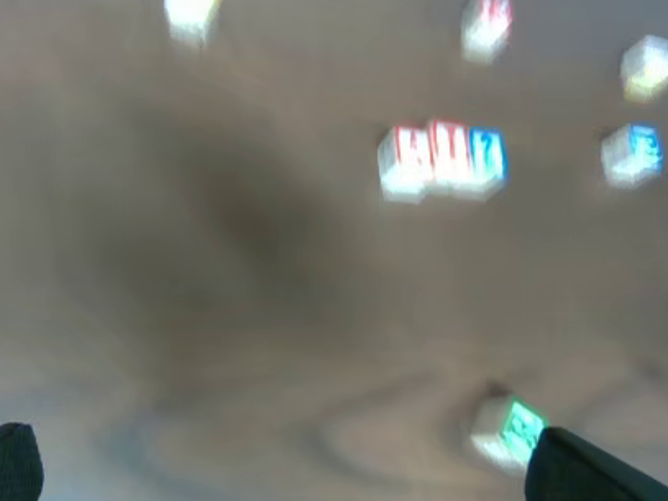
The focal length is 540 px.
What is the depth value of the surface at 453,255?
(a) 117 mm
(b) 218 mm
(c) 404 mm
c
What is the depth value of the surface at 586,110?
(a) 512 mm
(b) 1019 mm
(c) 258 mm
a
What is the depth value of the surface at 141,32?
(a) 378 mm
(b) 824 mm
a
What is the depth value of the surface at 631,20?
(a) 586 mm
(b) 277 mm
a
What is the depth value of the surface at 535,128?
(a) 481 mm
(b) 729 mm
a
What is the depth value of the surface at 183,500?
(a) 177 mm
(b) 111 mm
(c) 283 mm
c
